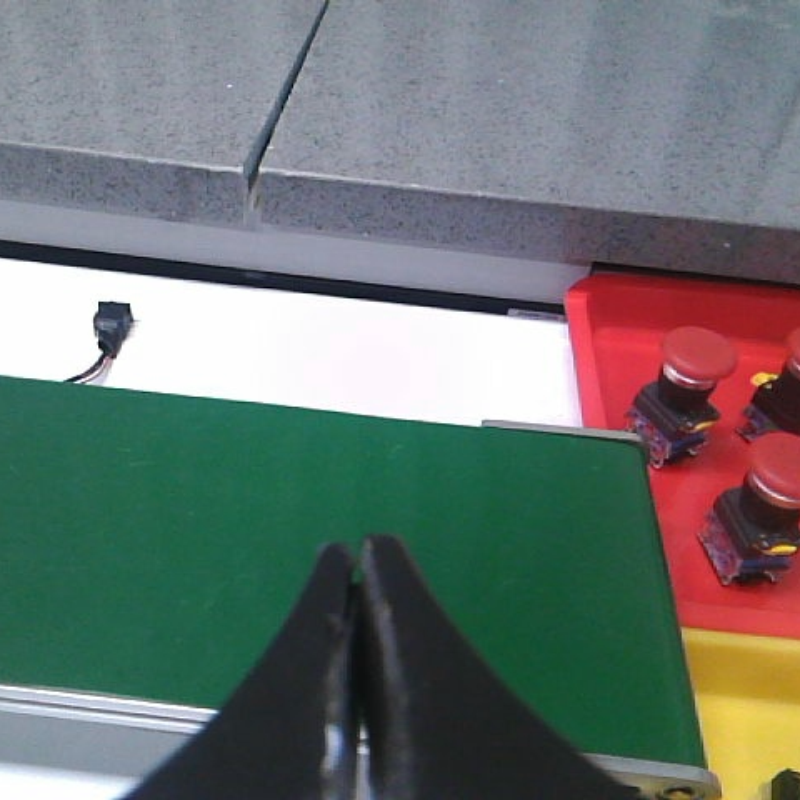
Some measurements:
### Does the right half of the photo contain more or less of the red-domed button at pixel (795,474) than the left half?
more

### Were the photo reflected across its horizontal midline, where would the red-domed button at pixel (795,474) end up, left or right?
right

